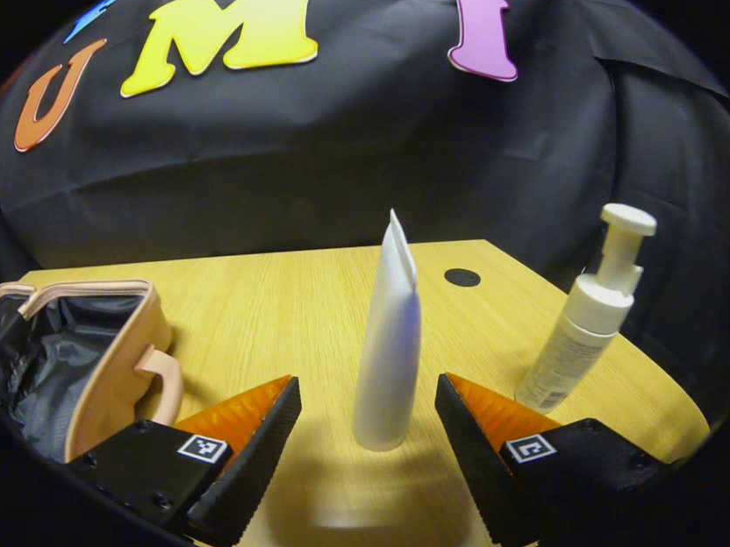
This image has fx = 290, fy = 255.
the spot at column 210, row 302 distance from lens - 0.303 m
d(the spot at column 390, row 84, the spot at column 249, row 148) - 0.238 m
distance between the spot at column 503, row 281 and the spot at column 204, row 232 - 0.464 m
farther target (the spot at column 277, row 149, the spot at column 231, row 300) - the spot at column 277, row 149
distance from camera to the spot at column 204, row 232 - 0.393 m
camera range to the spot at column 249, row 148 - 0.343 m
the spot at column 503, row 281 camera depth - 0.357 m
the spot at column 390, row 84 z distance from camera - 0.328 m
